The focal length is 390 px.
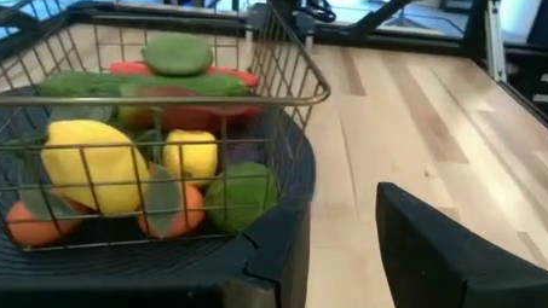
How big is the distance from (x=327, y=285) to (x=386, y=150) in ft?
0.632

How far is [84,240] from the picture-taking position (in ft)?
0.933

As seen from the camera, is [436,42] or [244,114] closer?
[244,114]

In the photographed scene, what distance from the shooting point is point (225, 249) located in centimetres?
7.1

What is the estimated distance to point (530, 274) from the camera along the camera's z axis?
5.7 centimetres

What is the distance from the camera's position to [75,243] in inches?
11.11

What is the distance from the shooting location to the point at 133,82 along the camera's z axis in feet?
1.109

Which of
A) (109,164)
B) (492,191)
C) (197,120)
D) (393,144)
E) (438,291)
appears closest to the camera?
(438,291)

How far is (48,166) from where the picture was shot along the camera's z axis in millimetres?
242

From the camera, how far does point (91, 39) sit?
648 millimetres

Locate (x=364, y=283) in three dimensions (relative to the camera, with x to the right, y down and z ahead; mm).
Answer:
(62, 88, 267)

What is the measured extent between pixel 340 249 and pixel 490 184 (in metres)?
0.185

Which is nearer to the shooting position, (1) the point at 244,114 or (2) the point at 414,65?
(1) the point at 244,114

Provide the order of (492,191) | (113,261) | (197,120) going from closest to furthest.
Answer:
1. (113,261)
2. (197,120)
3. (492,191)

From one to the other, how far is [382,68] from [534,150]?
27.0cm

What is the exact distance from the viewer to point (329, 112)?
1.566ft

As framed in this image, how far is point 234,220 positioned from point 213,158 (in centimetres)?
5.8

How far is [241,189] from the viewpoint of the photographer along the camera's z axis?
0.276 metres

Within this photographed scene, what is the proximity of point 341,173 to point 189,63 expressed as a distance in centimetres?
17.4

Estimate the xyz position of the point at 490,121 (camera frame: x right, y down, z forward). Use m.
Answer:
(0.283, -0.042, 0.487)

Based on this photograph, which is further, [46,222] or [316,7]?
[316,7]

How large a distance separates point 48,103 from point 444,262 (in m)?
0.197

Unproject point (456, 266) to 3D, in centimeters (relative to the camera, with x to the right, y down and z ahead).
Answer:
(2.9, 1.8, 6.0)
